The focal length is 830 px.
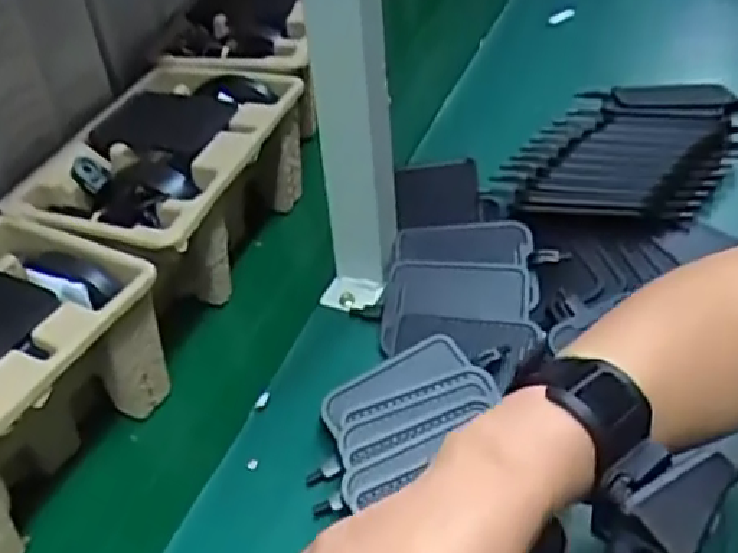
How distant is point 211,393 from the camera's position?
2.062 feet

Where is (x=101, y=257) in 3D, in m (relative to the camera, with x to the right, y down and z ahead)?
(-0.169, -0.012, 0.516)

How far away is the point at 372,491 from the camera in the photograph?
46.0cm

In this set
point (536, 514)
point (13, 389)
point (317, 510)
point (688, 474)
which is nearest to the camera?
point (536, 514)

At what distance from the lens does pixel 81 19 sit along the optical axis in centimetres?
65.2

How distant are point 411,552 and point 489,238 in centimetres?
33.4

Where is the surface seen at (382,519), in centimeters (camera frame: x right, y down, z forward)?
(0.6, 9.9, 33.8)

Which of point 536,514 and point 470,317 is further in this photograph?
point 470,317

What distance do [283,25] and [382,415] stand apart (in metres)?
0.415

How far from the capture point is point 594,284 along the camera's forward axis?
564 millimetres

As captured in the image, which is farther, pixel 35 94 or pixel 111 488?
pixel 35 94

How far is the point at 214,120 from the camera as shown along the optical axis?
24.98 inches

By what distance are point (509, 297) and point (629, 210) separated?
0.111 m

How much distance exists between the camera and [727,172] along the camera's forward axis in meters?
0.676

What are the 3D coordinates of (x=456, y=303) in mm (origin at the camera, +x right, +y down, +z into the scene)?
(59, 18, 569)

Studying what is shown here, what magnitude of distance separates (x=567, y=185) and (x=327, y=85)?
0.198 metres

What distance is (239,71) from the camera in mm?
677

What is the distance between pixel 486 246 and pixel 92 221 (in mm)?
276

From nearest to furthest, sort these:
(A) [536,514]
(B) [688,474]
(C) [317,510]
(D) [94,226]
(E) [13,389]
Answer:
(A) [536,514], (B) [688,474], (E) [13,389], (C) [317,510], (D) [94,226]

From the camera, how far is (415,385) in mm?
512

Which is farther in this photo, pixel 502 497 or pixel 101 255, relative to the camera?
pixel 101 255

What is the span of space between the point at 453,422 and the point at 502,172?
0.840 feet

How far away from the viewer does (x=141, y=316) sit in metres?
0.506
